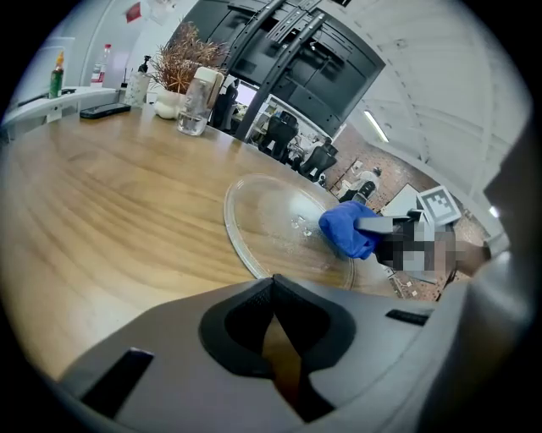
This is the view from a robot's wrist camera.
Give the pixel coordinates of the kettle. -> Not in this picture.
